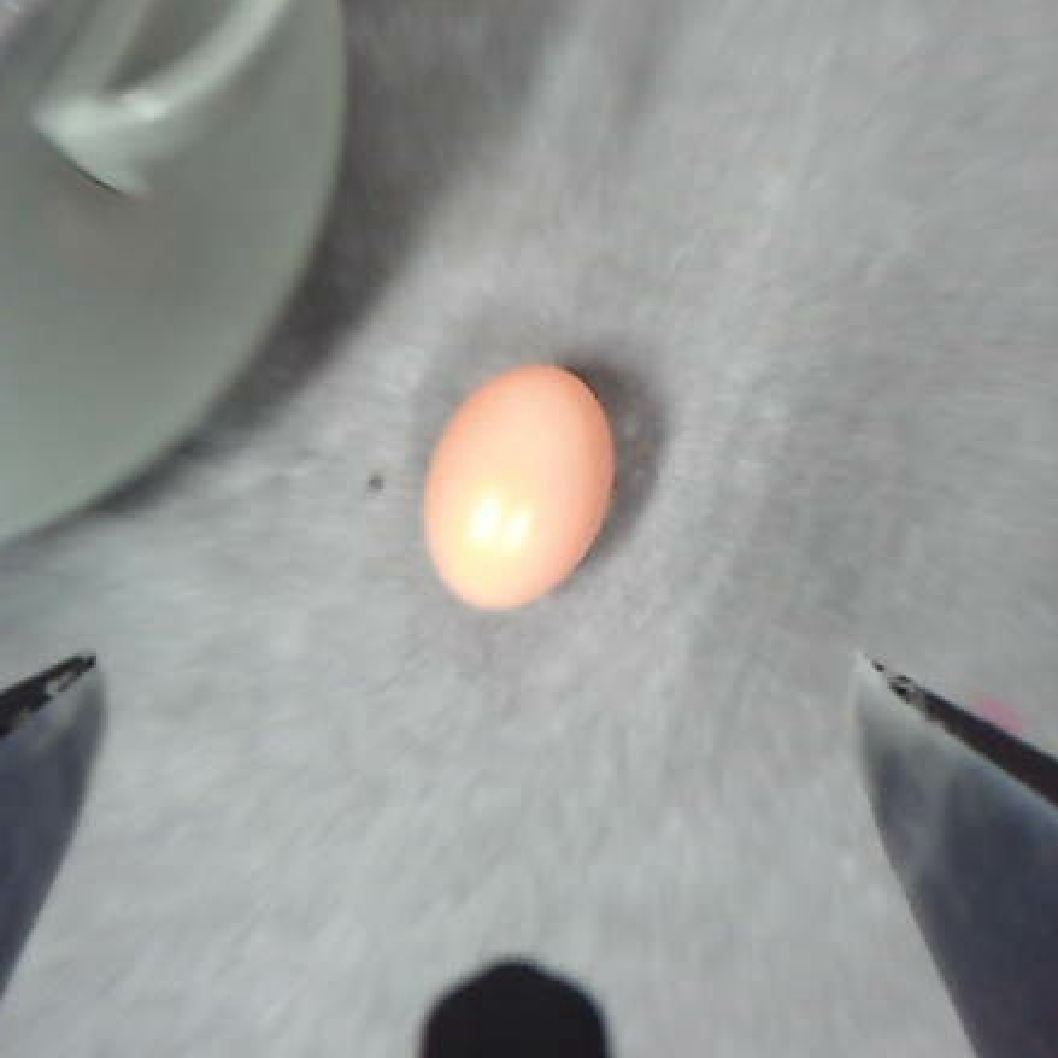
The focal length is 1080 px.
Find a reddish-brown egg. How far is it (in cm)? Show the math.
Location: (519, 488)
Opposite edges: (519, 367), (519, 606)
Apparent span = 606 - 367 = 239 px
Real span ≈ 5.6 cm
Depth = focal length * real span / apparent span = 1080 * 5.6 / 239 = 25.3 cm
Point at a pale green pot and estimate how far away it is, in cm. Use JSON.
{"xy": [27, 312], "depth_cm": 21.2}
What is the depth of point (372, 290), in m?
0.300
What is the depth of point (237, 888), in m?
0.268
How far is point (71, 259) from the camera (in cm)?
21.1
